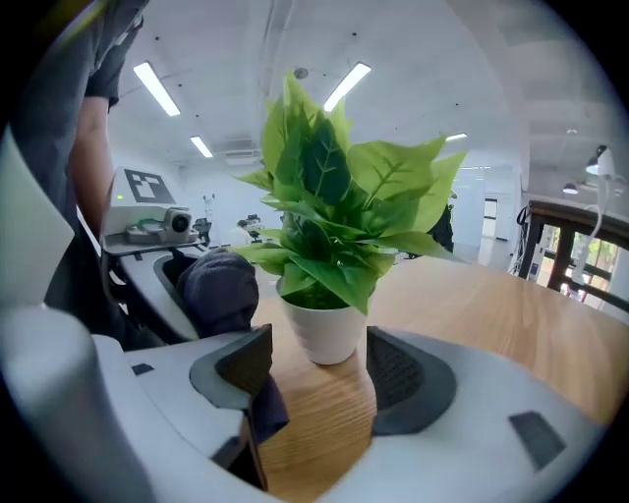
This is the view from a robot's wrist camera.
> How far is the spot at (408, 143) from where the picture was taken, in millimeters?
4090 millimeters
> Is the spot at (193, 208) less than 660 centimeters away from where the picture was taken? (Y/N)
Y
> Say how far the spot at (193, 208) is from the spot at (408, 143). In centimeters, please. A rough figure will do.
809 centimeters
